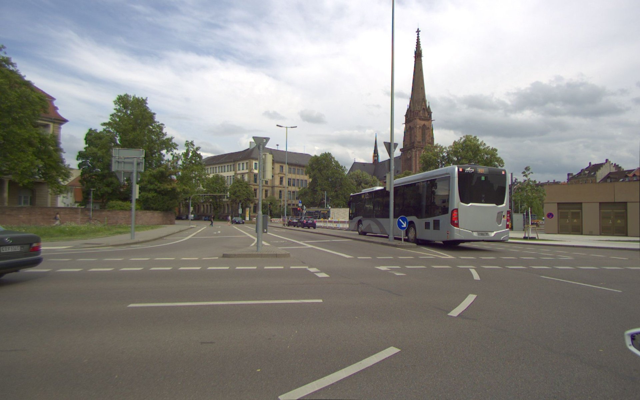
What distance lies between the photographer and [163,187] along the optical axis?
57.3m

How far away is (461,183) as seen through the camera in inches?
475

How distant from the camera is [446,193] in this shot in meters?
13.0

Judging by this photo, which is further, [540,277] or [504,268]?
[504,268]

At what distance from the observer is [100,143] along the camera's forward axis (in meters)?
59.5

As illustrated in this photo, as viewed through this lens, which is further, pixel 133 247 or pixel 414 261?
pixel 133 247

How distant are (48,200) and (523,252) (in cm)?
5816

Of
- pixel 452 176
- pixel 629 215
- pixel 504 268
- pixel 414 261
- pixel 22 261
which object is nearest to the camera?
pixel 22 261

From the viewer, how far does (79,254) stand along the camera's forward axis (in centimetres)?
996

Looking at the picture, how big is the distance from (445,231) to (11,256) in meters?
12.2

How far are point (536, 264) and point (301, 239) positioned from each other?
33.6 ft

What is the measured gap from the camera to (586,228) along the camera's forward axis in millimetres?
29605

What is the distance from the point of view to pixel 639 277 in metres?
7.44

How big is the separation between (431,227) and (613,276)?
254 inches

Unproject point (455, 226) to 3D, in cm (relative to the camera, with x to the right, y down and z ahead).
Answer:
(488, 83, 1202)

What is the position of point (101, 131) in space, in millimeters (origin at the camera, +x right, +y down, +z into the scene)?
(-48786, -15059, 72310)

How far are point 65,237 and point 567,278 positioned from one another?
20729 mm

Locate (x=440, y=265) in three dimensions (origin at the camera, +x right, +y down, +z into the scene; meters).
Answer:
(3.02, 1.56, 8.43)

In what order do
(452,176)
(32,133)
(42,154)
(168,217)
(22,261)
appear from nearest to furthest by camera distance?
(22,261)
(452,176)
(32,133)
(42,154)
(168,217)

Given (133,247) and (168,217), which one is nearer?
(133,247)

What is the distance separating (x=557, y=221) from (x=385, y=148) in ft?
82.2

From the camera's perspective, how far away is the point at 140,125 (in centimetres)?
6206

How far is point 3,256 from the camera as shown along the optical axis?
18.2ft
